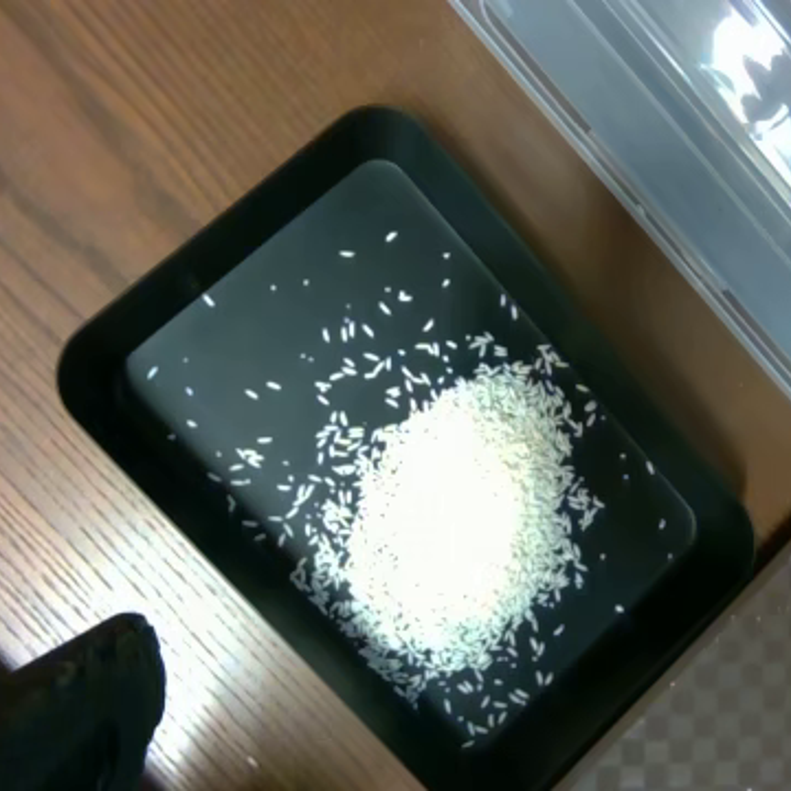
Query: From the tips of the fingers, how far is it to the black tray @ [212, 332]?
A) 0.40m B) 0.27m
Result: B
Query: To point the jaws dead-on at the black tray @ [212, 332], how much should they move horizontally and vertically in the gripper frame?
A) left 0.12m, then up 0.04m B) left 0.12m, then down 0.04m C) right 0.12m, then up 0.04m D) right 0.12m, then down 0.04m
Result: B
